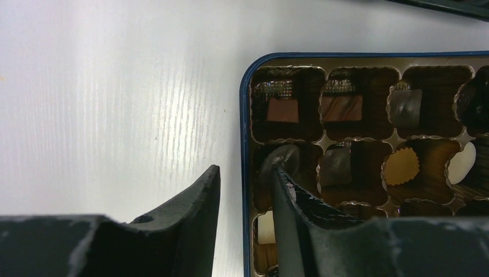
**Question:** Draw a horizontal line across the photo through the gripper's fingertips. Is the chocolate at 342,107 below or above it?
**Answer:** above

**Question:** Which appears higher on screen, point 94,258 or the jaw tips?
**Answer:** the jaw tips

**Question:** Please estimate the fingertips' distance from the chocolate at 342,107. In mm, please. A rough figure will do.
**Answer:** 80

